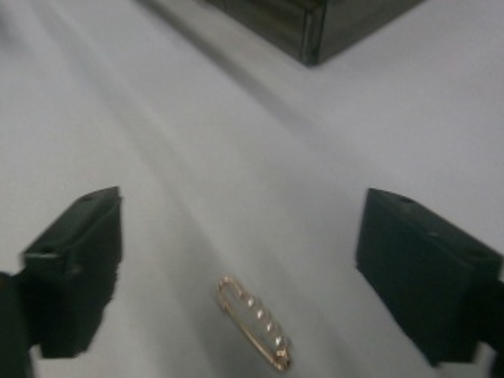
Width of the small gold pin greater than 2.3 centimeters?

nope

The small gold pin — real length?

3.9 centimeters

